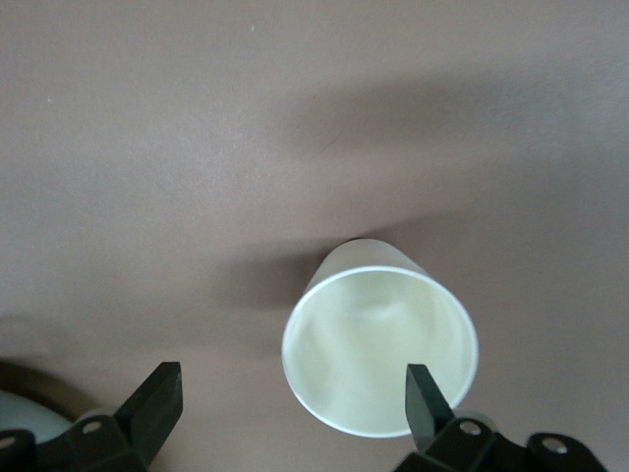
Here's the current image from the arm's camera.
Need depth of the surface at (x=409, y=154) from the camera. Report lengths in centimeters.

21.1 cm

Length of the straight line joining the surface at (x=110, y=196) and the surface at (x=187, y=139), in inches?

2.3 in

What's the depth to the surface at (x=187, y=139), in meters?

0.215 m

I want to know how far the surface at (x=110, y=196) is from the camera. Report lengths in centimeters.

22.5 cm

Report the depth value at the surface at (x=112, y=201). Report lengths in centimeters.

22.6 cm

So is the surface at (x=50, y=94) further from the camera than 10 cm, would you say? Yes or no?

yes

